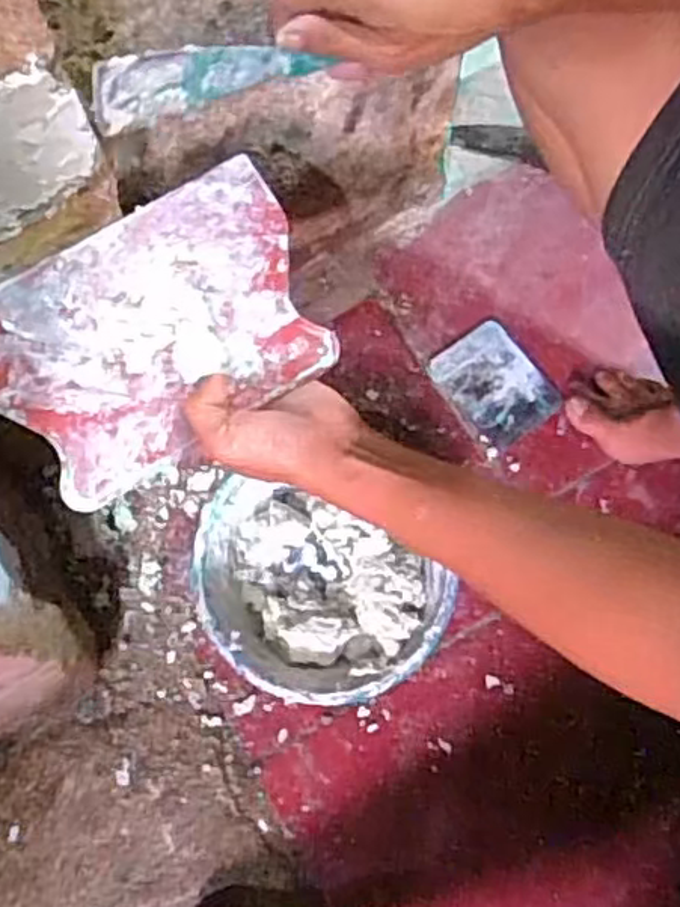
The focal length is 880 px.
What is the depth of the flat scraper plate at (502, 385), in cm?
78.1
